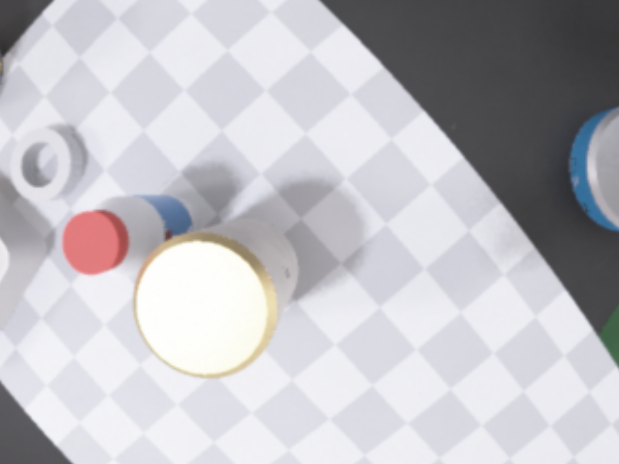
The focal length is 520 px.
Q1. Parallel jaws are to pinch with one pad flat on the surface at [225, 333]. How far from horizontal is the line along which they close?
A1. approximately 90 deg

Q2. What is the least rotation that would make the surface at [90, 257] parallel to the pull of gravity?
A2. approximately 90 deg

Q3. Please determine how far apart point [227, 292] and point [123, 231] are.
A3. approximately 6.0 centimeters

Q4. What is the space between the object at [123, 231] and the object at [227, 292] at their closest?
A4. approximately 0.7 centimeters

